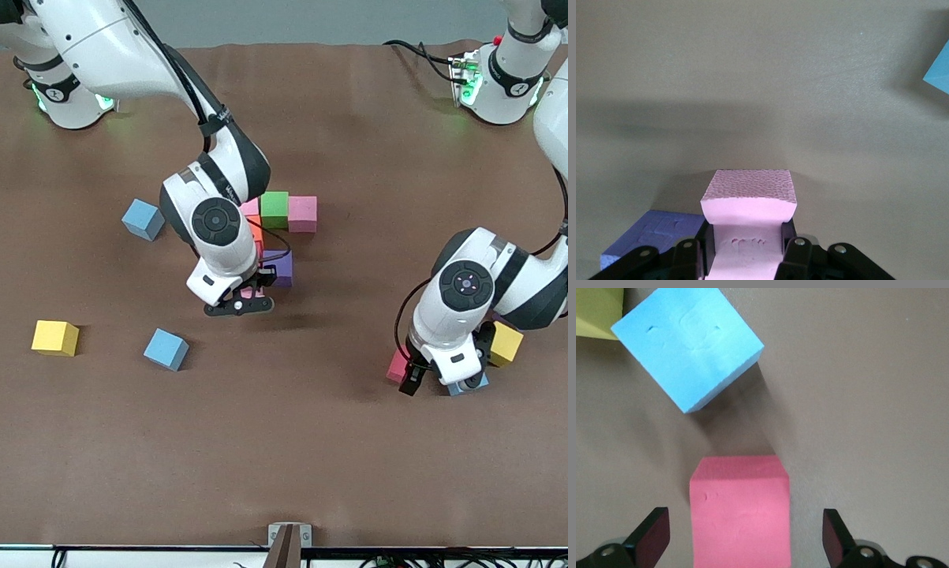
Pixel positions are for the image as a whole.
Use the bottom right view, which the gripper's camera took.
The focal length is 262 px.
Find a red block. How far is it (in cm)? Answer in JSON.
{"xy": [740, 515], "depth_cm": 15.6}
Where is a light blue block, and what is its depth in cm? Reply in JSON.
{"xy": [687, 334], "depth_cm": 14.4}
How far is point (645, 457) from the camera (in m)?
0.206
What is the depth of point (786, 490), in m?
0.158
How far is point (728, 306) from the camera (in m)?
0.145
